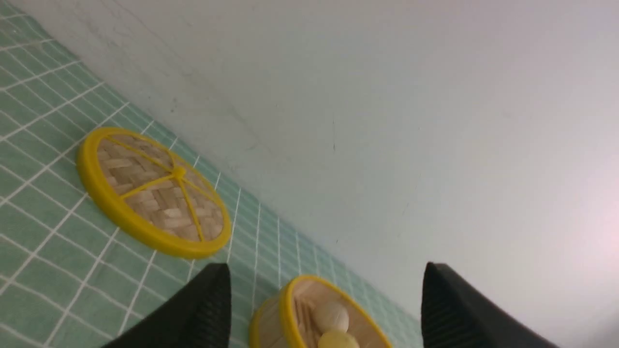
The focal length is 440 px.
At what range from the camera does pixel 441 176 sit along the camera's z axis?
34.17 inches

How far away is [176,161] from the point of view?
0.619 metres

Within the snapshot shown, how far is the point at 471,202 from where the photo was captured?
89.9 centimetres

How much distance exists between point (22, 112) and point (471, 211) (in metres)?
0.793

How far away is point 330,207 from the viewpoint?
89.4 centimetres

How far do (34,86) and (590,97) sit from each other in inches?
35.13

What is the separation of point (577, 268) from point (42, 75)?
1103 millimetres

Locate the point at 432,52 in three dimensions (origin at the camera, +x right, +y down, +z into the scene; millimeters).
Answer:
(205, -217, 750)

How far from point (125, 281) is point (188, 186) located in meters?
0.189

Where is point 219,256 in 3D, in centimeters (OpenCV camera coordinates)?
(-12.4, 10.4, 58.7)

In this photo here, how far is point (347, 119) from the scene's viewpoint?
2.646ft

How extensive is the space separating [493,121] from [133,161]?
62.3cm

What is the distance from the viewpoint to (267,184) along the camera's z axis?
2.826 ft

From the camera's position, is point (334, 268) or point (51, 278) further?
point (334, 268)

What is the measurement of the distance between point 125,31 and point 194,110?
166 mm

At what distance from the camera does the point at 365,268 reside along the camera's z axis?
0.950 m

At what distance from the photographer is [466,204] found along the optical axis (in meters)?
0.900

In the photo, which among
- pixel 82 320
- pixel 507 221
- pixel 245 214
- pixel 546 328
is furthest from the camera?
pixel 546 328

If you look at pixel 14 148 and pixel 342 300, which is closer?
pixel 14 148

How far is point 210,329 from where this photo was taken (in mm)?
97

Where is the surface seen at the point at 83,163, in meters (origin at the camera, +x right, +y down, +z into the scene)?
(-0.263, -0.019, 0.505)

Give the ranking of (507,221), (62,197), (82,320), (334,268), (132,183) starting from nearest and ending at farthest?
(82,320) → (62,197) → (132,183) → (334,268) → (507,221)
